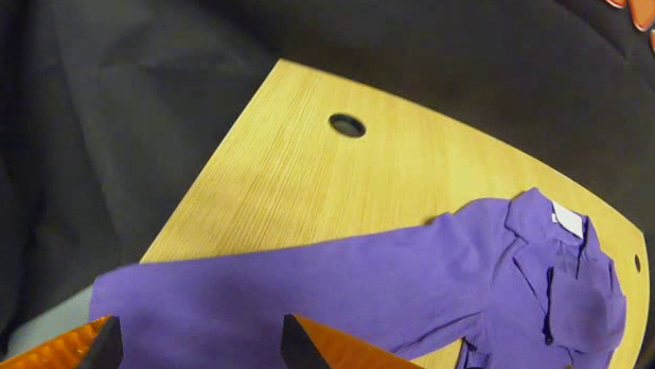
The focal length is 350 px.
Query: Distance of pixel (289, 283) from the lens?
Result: 0.316 m from the camera.
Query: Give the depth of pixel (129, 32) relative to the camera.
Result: Roughly 0.514 m from the viewpoint.
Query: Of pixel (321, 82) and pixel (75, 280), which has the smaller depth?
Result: Pixel (321, 82) is nearer the lens.
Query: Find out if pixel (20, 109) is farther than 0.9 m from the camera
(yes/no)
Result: No.
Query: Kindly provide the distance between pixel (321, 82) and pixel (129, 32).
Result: approx 0.391 m
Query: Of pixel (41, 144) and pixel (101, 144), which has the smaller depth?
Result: Pixel (41, 144), by the look of it.
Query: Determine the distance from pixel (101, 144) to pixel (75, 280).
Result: 0.502 m or so.
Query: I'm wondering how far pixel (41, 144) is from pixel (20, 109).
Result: ~0.115 m
